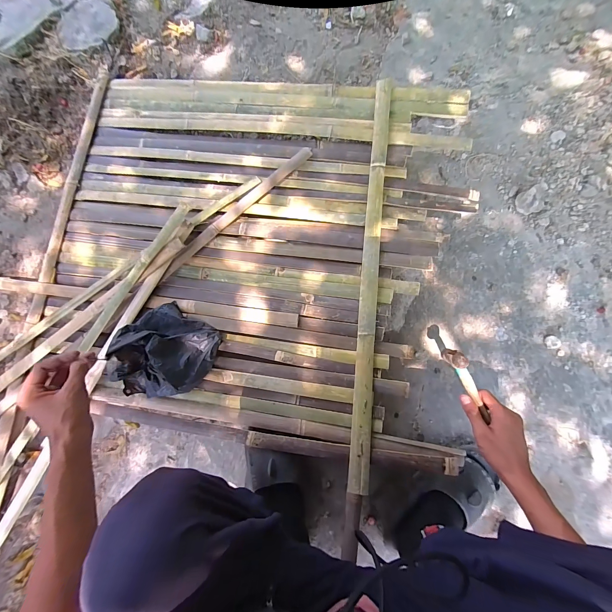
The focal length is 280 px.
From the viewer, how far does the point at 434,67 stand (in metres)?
0.862

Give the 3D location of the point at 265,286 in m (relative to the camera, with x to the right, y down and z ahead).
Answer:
(-0.093, -0.045, 0.644)

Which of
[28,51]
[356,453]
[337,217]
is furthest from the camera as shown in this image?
[28,51]

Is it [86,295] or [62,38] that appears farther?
[62,38]

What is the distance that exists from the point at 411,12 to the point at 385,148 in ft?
2.150

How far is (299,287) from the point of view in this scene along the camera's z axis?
631 mm

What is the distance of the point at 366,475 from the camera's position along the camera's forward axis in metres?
0.555

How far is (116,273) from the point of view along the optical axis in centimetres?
66.7

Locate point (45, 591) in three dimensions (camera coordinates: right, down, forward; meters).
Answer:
(-0.308, 0.338, 0.326)

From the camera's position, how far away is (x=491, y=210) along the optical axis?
0.732 metres

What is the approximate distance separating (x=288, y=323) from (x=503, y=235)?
1.989 ft

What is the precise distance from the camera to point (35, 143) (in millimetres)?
799

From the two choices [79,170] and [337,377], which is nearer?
[337,377]

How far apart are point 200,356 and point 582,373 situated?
2.939 ft

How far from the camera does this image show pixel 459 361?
0.469 m

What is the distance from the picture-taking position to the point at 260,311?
62.6 centimetres

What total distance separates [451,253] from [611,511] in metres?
0.679

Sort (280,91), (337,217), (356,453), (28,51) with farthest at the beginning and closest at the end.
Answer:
(28,51) → (280,91) → (337,217) → (356,453)

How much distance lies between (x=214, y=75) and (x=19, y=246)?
2.497 feet

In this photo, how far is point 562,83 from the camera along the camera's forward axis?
0.787 m

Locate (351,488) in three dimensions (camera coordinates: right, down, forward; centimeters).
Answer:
(9.3, 37.1, 56.1)

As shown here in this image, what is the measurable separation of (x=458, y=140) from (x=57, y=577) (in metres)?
1.024

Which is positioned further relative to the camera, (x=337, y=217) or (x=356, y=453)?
(x=337, y=217)
